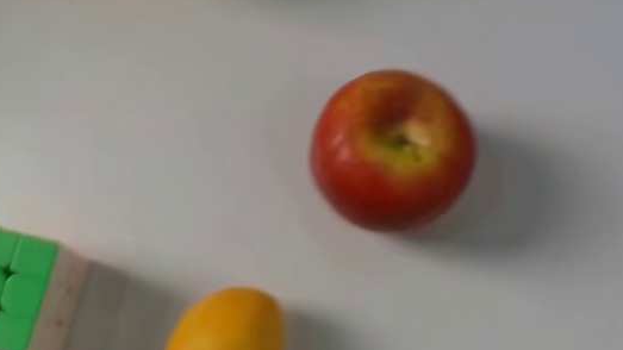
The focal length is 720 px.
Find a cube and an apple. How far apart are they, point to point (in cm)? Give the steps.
Cube: pixel (0, 289), depth: about 34.5 cm
Apple: pixel (392, 143), depth: about 36.1 cm
Gap across the image: about 20.1 cm
Depth gap = 36.1 - 34.5 = 1.6 cm
Distance = sqrt(gap across the image^2 + depth gap^2) = sqrt(20.1^2 + 1.6^2) = 20.2 cm
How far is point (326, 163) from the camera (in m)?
0.368
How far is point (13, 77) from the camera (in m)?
0.438
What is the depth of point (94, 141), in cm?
43.5
